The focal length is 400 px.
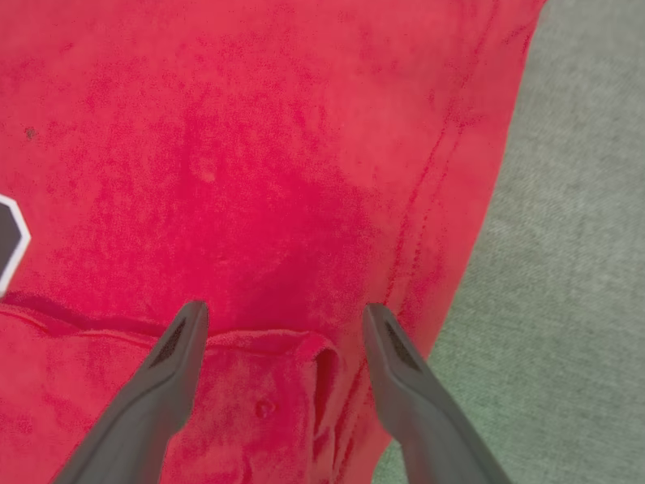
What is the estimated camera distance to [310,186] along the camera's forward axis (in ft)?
0.418

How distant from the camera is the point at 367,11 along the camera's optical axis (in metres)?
0.135

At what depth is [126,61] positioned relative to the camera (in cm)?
13.7

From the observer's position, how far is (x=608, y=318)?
0.424 ft

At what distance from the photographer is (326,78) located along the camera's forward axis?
0.132 meters

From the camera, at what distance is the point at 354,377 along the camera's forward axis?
124 mm

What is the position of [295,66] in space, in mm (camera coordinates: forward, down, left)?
(133, -58, 9)

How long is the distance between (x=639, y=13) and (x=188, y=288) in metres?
0.181

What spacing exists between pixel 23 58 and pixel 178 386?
14.4cm

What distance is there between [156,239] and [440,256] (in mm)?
92

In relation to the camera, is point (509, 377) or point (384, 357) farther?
point (509, 377)

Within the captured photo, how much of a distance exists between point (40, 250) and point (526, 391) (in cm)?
16.7

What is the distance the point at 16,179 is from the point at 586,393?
0.663ft

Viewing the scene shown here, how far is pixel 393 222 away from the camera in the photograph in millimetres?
126

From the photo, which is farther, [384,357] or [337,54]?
[337,54]

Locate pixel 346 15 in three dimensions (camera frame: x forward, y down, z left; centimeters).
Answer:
(13.5, -7.6, -0.8)

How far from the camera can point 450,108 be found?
132 mm

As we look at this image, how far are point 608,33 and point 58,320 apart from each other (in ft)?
0.696

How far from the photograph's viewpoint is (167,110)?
0.441 ft

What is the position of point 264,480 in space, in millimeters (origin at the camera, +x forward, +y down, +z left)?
(112, 68, 17)
